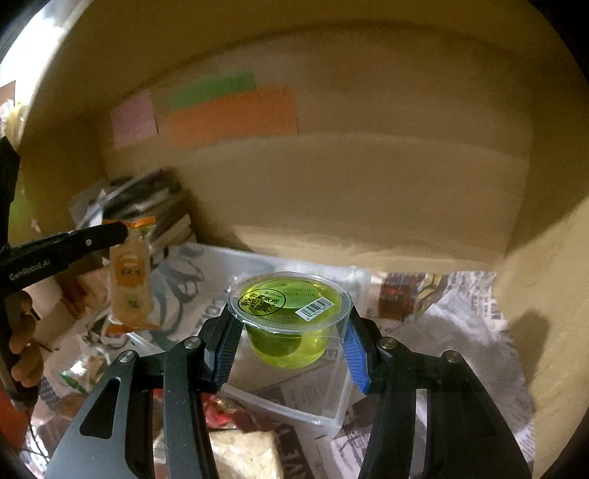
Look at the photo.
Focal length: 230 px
depth of point <360, 268> ... 31.8 centimetres.
camera distance difference point <454, 154> vs point <96, 243> ... 6.9 centimetres.
d(point <96, 243>, point <375, 76>) ... 29.8 centimetres.
